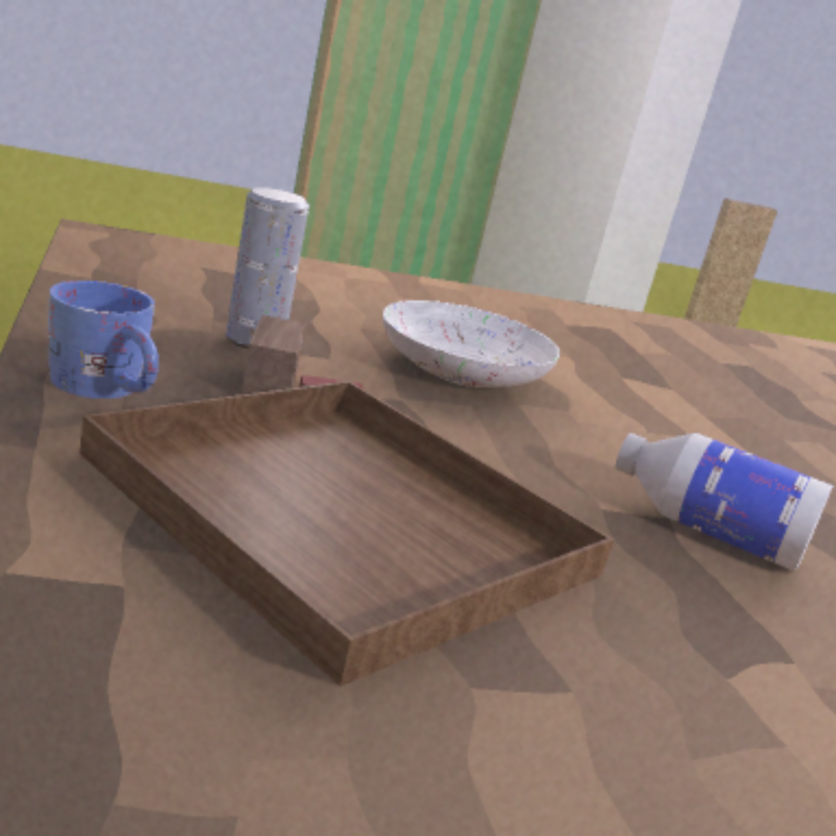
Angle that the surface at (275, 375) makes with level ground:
90°
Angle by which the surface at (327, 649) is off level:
90°
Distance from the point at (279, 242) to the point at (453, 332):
9 inches
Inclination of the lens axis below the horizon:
22°
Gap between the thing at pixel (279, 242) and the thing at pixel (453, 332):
3 inches
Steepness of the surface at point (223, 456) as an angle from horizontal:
0°
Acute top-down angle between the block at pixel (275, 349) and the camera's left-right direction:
89°
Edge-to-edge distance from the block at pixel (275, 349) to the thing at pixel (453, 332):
4 inches
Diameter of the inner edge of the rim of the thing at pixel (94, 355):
3 inches
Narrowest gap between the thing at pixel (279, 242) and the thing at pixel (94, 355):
5 inches
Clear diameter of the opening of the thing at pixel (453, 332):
7 inches
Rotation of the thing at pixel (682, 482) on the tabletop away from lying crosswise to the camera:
30°
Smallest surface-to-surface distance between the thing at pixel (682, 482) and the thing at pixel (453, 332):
5 inches
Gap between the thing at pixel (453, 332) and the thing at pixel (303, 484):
4 inches
